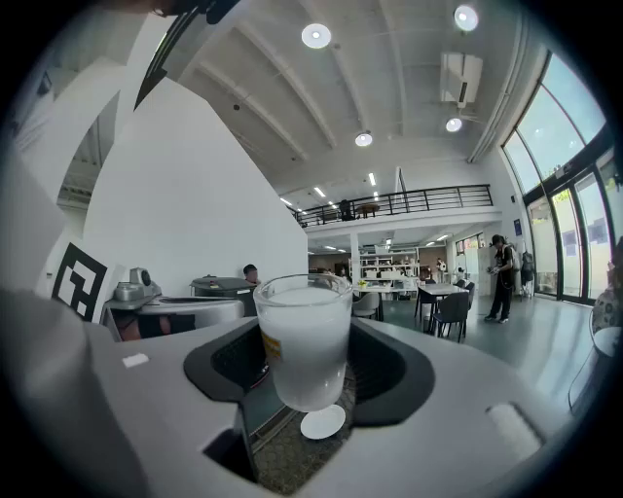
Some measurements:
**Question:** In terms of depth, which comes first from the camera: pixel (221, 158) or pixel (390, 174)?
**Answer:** Going with pixel (221, 158).

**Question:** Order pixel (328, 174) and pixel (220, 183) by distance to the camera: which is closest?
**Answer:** Pixel (220, 183).

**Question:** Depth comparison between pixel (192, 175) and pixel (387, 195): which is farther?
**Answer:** I'd go with pixel (387, 195).

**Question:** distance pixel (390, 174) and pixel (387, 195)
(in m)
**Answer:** Close to 1.79 metres.

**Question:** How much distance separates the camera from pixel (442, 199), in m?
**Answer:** Approximately 3.56 metres.

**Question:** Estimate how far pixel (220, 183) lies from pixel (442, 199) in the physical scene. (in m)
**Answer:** Roughly 5.69 metres in a straight line.

